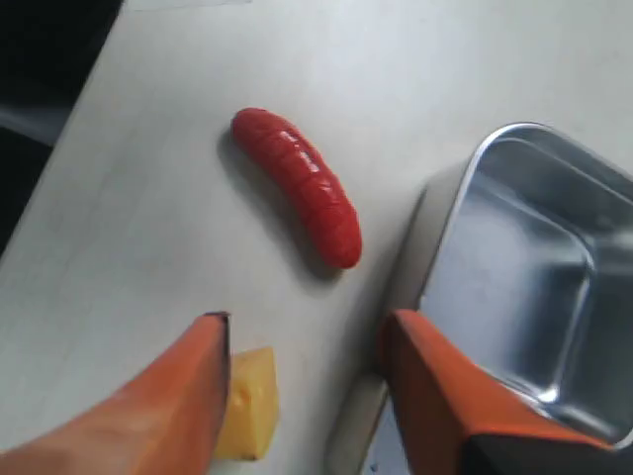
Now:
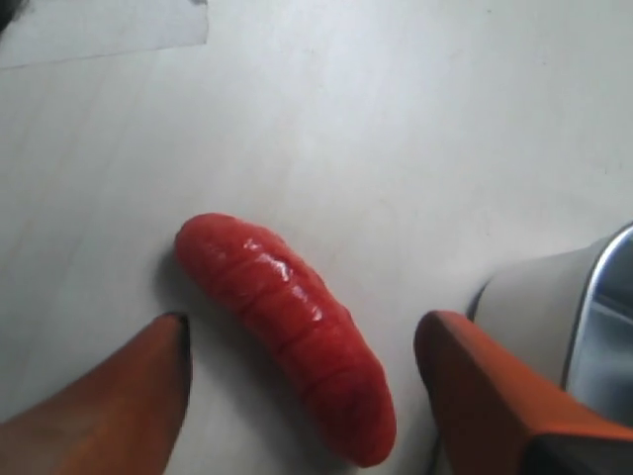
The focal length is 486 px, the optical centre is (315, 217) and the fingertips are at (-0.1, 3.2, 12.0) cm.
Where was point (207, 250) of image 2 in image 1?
[249, 127]
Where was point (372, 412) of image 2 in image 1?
[348, 232]
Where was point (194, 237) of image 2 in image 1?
[242, 119]
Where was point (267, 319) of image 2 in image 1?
[284, 171]
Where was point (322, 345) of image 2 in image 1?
[318, 187]
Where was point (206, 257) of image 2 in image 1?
[249, 131]
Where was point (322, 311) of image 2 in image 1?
[318, 167]
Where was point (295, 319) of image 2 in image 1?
[301, 171]
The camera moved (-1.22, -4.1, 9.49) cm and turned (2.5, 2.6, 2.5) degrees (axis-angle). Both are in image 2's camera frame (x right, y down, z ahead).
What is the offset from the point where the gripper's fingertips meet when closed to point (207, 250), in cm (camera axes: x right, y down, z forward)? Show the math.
In image 1: (249, 127)
Lens distortion: small
With the camera's turn undone = (249, 127) rotated by (-2.5, -2.6, -2.5) degrees = (224, 152)
Parallax in y = 152 - 250 = -98 px
Pixels from centre = 152 - 217 = -65 px
Depth = (focal length · move down - pixels from centre · move ahead) / parallax = (486 · (-4.1) - (-65) · 9.49) / (-98) = (-1992.6 - (-616.85)) / (-98) = -1375.75 / (-98) = 14.0 cm
Right of the camera = (x - centre x) · depth / focal length = (207 - 315) · 14.0 / 486 = -3.1 cm
Down from the camera = (y - centre y) · depth / focal length = (250 - 217) · 14.0 / 486 = 1.0 cm
From the fingertips = (right, down, depth) - fingertips = (-3.1, 1.0, 14.0) - (-0.1, 3.2, 12.0) = (-3.0, -2.2, 2.0) cm
Between the fingers? no
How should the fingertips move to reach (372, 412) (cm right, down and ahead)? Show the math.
In image 1: (348, 232)
Lens distortion: small
With the camera's turn undone = (348, 232) rotated by (-2.5, -2.6, -2.5) degrees = (327, 252)
Parallax in y = 252 - 412 = -160 px
Pixels from centre = 252 - 217 = 35 px
Depth = (focal length · move down - pixels from centre · move ahead) / parallax = (486 · (-4.1) - 35 · 9.49) / (-160) = (-1992.6 - 332.15) / (-160) = -2324.75 / (-160) = 14.5 cm
Right of the camera = (x - centre x) · depth / focal length = (372 - 315) · 14.5 / 486 = 1.7 cm
Down from the camera = (y - centre y) · depth / focal length = (412 - 217) · 14.5 / 486 = 5.8 cm
From the fingertips = (right, down, depth) - fingertips = (1.7, 5.8, 14.5) - (-0.1, 3.2, 12.0) = (1.8, 2.6, 2.5) cm
Between the fingers? no
